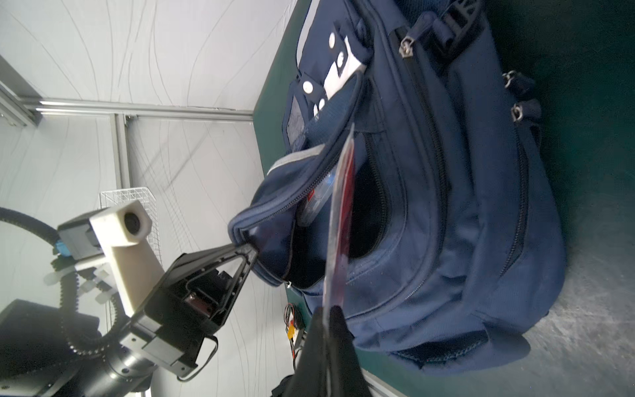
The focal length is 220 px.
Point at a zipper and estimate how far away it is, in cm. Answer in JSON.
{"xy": [523, 167], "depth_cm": 14.5}
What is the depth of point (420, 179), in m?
0.147
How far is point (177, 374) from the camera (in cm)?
18.5
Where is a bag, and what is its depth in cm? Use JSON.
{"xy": [457, 263], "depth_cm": 15.2}
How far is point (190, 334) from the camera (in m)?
0.193
